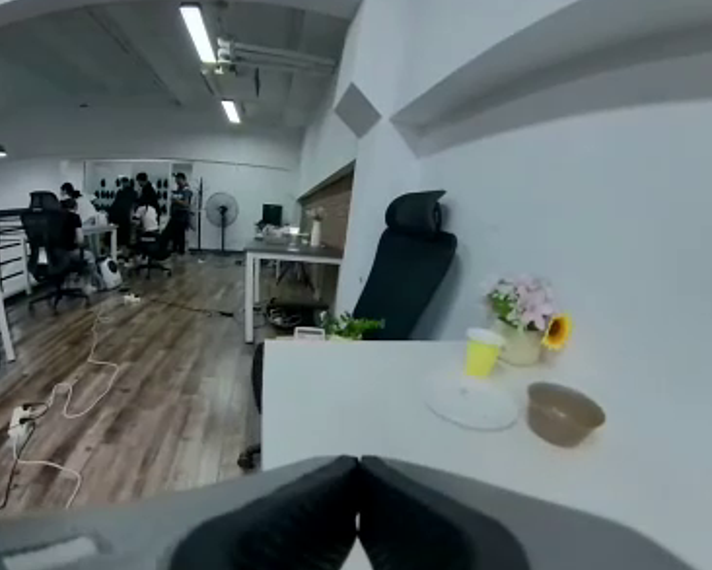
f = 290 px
> Do you have the cup in sight?
yes
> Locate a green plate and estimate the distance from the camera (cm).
not in this picture
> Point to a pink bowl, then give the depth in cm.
not in the image
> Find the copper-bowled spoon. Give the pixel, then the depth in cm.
copper-bowled spoon not found
> what is distance between the white plate at x=475, y=401 and the spot at x=567, y=479
17.3 cm
